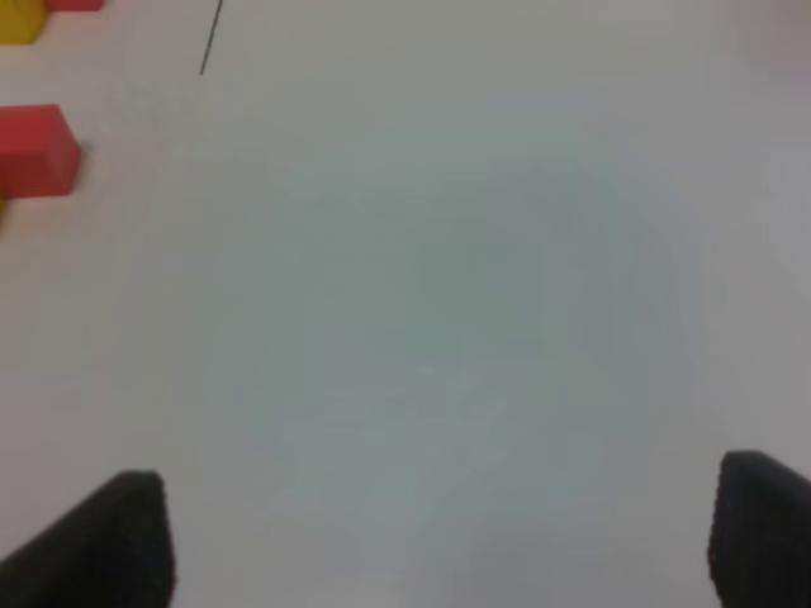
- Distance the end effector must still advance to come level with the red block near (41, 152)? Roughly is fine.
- Depth-wise, along the approach, the red block near (41, 152) lies in front of the fingers by 36 cm.
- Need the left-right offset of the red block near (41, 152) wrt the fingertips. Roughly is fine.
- To be in line with the red block near (41, 152), the fingertips should slide 22 cm left.
